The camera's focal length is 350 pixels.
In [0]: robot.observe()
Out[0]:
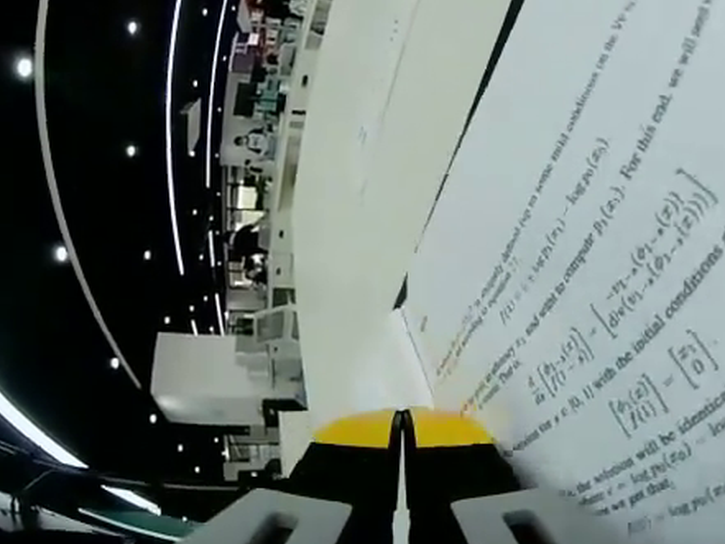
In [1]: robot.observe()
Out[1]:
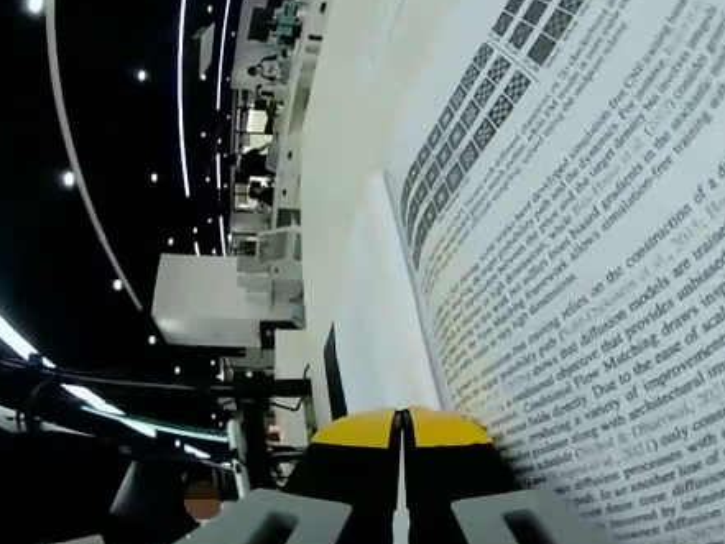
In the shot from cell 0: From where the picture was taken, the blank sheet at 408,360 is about 14.9 cm away.
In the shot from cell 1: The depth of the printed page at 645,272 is 4.4 cm.
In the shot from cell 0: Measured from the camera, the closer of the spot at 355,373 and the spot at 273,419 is the spot at 355,373.
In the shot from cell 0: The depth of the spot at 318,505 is 5.7 cm.
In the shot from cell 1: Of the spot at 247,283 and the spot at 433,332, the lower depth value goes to the spot at 433,332.
